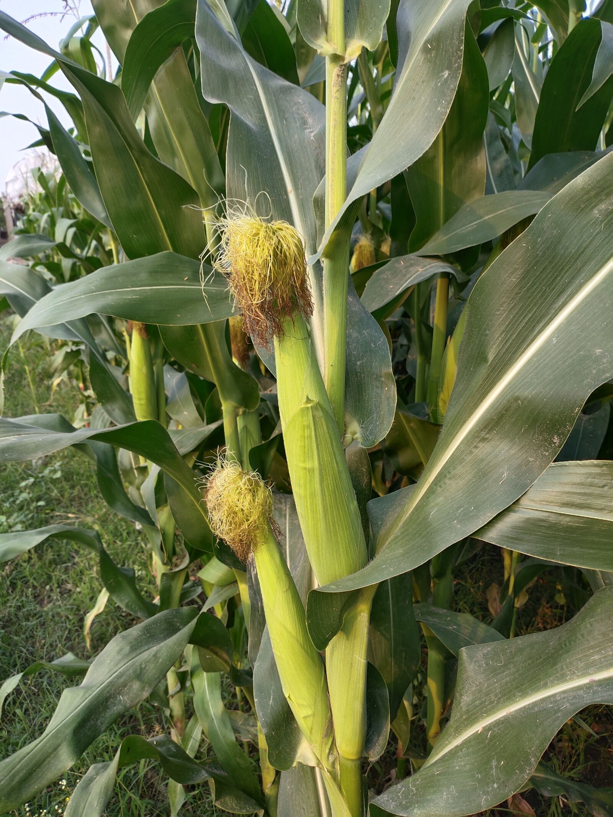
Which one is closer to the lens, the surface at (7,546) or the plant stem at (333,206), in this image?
The plant stem at (333,206).
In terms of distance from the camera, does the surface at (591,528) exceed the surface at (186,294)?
No.
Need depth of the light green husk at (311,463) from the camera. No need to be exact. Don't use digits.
Four hundred thirty-four millimetres.
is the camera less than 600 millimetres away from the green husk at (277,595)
Yes.
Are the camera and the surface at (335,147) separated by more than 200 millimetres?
Yes.
